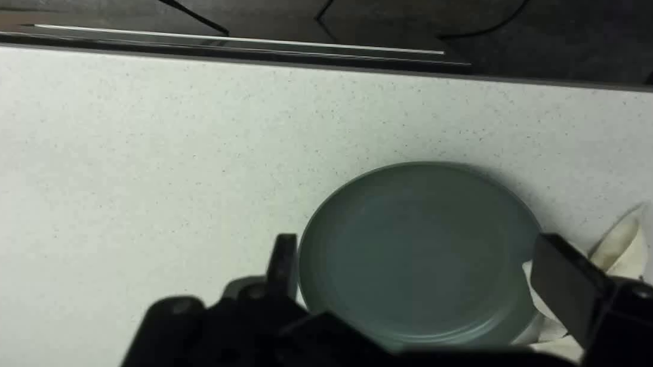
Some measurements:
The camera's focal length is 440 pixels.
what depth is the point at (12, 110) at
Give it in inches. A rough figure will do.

19 in

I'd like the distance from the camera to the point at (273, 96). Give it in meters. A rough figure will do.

0.43 m

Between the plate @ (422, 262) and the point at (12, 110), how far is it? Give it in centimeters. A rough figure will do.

47 cm

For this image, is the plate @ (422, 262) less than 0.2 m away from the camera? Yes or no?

no

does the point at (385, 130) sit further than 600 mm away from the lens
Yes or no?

no

